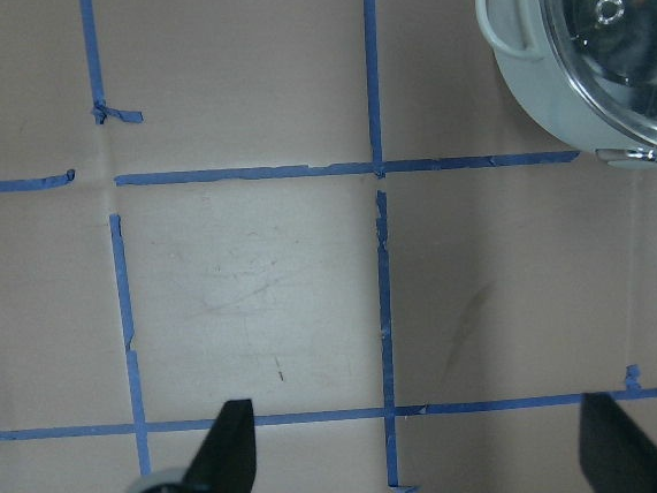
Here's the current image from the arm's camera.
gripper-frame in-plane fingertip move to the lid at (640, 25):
right by 20.0 centimeters, up by 18.1 centimeters
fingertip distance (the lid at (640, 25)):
38.8 centimeters
